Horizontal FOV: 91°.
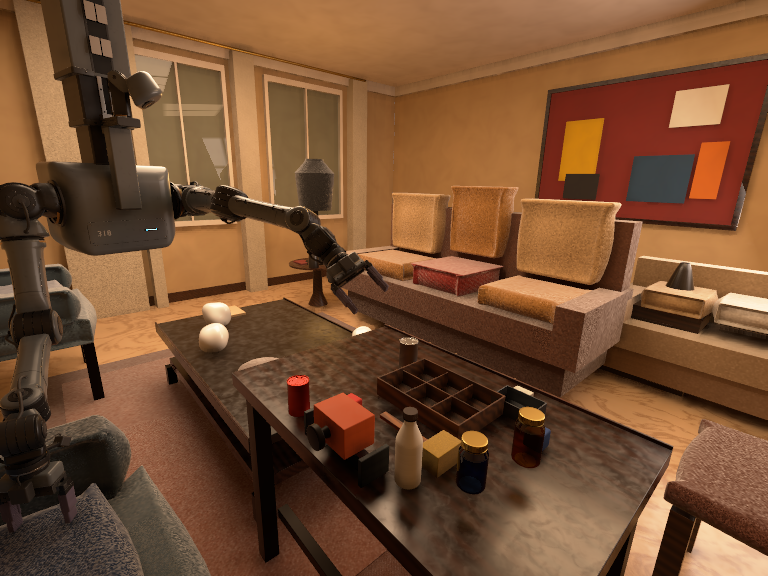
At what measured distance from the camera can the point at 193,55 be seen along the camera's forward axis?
428.7 centimetres

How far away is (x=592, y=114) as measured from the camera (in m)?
4.122

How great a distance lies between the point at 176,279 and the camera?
4670 mm

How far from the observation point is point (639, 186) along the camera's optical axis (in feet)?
12.761

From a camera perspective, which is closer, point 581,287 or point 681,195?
point 581,287

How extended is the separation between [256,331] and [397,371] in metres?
1.637

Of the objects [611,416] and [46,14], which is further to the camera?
[611,416]

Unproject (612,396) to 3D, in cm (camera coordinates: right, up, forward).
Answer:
(168.4, -80.0, 278.1)

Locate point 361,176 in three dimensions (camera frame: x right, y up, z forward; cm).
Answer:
(-35.6, 176.5, 597.5)

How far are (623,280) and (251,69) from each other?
15.109 ft

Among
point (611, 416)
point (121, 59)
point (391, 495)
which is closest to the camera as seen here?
point (391, 495)

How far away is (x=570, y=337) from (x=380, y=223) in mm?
4708

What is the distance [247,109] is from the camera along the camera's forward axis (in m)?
4.634

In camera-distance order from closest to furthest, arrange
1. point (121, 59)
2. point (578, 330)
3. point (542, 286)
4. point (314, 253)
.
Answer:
point (314, 253), point (121, 59), point (578, 330), point (542, 286)

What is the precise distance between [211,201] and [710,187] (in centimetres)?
428.2

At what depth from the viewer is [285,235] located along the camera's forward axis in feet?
18.085

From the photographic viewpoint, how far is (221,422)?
2.032m

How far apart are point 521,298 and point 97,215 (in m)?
2.404

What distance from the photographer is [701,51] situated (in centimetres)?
341.3

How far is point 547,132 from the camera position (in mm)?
4509

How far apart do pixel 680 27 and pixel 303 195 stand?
3902 millimetres

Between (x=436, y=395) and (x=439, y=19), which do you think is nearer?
(x=436, y=395)

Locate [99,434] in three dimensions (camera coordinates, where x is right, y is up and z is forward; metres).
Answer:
(-0.761, -0.392, 1.010)
